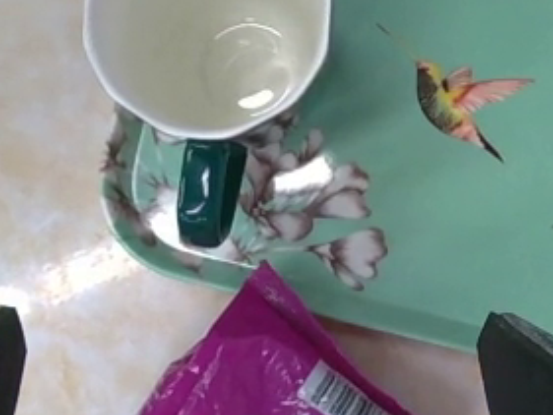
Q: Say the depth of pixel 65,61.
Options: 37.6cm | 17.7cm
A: 37.6cm
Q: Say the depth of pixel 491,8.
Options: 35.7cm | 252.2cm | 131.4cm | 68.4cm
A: 35.7cm
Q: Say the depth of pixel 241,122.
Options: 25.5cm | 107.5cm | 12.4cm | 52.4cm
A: 25.5cm
